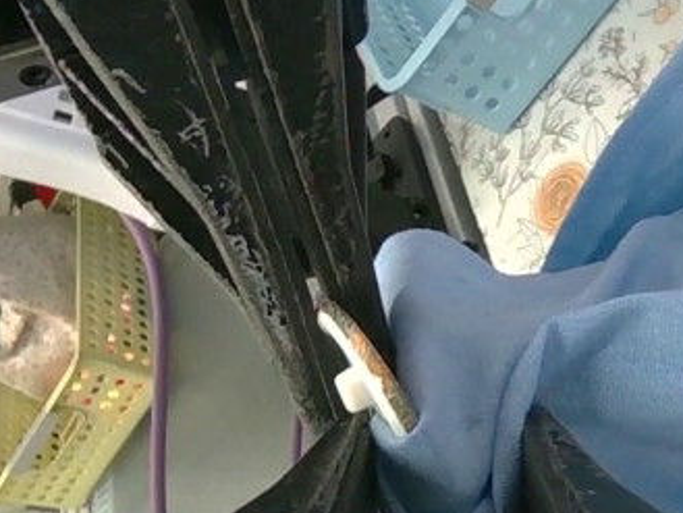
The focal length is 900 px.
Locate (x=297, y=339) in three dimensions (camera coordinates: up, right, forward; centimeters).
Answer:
(-1.3, -0.6, 14.4)

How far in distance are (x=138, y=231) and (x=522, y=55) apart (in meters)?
0.493

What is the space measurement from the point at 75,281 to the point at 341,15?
695 mm

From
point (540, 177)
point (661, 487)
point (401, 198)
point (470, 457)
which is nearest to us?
point (470, 457)

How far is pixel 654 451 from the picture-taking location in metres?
0.150

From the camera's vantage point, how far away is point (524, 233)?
473 millimetres

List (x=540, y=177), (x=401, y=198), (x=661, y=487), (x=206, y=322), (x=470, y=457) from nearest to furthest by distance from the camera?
(x=470, y=457), (x=661, y=487), (x=540, y=177), (x=401, y=198), (x=206, y=322)

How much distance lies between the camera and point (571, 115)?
472mm

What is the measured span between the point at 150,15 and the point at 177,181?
0.024 m

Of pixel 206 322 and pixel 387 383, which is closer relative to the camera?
pixel 387 383

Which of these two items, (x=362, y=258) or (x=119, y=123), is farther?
(x=119, y=123)

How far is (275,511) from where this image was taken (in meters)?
0.095

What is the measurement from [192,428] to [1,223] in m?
0.282

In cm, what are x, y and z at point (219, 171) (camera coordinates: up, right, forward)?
(1.2, -1.8, 13.7)

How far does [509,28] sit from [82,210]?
51.8cm

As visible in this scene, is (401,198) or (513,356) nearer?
(513,356)

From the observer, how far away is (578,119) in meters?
0.467

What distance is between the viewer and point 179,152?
0.444 ft

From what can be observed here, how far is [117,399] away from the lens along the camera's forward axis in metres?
0.787

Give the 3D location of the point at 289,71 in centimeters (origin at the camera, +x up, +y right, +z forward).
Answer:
(2.7, -0.7, 13.5)

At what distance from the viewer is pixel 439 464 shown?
0.127m

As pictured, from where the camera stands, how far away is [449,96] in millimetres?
481

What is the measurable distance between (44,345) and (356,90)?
2.413 ft
